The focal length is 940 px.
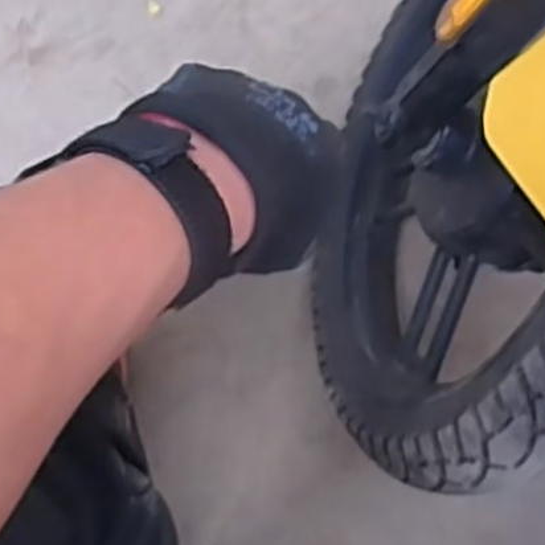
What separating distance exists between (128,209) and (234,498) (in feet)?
1.570

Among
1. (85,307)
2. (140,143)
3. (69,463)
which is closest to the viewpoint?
(85,307)

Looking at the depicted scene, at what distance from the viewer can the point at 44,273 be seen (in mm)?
237

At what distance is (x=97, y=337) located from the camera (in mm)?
249

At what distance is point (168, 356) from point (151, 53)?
0.256 meters

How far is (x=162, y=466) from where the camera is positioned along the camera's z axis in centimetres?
71.6

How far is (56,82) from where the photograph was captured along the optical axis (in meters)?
0.770

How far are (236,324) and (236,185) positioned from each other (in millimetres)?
433

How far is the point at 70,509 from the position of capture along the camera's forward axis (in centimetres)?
48.1

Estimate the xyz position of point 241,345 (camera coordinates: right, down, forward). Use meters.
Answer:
(-0.025, 0.057, 0.735)

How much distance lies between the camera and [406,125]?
52.7 centimetres

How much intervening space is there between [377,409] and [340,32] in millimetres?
357

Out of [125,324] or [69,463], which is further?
[69,463]

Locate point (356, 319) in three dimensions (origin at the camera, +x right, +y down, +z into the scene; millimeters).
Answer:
(58, 32, 652)

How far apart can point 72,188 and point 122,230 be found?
0.062ft

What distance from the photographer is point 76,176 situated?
27.3cm

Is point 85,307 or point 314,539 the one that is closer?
point 85,307

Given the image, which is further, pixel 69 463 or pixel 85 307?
pixel 69 463

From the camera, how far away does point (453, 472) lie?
0.483 m

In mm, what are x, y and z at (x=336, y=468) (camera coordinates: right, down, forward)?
(48, 148, 722)

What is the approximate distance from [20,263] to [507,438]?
28.3cm

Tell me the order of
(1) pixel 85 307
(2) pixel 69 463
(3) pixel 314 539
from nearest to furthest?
(1) pixel 85 307 → (2) pixel 69 463 → (3) pixel 314 539

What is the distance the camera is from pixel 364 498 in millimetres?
720
